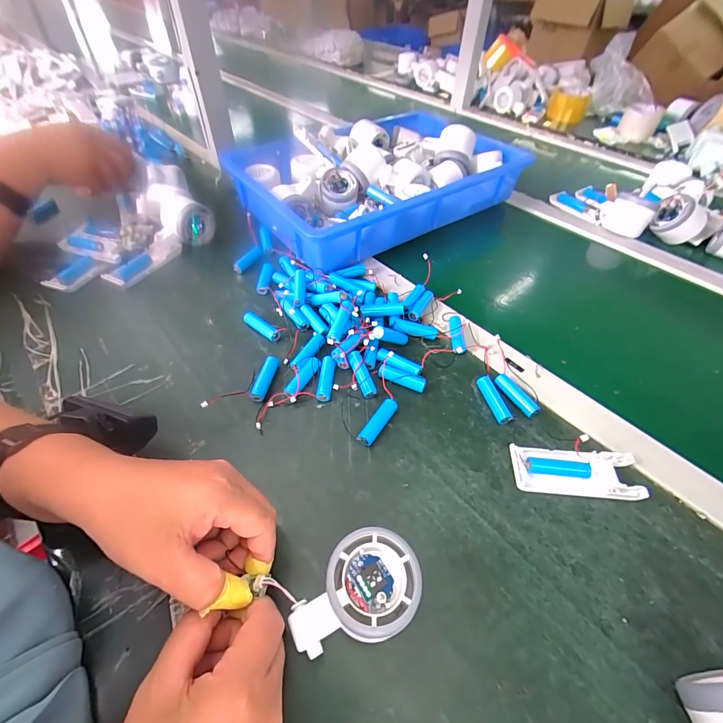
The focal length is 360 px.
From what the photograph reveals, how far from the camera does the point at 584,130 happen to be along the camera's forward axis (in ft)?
3.177

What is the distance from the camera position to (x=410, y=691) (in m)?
0.225

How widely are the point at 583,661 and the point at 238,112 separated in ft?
4.794

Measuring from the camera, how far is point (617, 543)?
11.15 inches

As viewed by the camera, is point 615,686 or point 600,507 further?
point 600,507

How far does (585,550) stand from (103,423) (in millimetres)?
385

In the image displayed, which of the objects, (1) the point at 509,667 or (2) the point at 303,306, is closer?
(1) the point at 509,667

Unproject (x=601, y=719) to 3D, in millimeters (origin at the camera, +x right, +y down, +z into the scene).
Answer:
(147, 219, 220)

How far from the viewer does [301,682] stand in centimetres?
22.5

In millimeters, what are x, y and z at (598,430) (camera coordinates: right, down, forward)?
(226, 66, 341)

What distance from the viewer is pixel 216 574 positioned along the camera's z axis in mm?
208

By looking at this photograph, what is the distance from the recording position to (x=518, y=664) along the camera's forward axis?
0.235 m

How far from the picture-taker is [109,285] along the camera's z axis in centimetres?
46.7

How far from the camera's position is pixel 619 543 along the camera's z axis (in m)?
0.283

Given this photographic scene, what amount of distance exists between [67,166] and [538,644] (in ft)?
2.582

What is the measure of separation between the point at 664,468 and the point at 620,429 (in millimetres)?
44

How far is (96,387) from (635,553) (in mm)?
506

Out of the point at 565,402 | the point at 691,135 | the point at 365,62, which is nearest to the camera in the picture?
the point at 565,402

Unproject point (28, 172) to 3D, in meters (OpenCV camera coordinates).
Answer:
(-0.484, -0.276, 0.522)

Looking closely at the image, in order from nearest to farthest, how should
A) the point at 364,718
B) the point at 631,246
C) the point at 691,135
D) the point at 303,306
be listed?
the point at 364,718 → the point at 303,306 → the point at 631,246 → the point at 691,135

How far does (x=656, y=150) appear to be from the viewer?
0.813 m

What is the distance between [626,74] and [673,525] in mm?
1053

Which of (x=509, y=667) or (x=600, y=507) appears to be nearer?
(x=509, y=667)
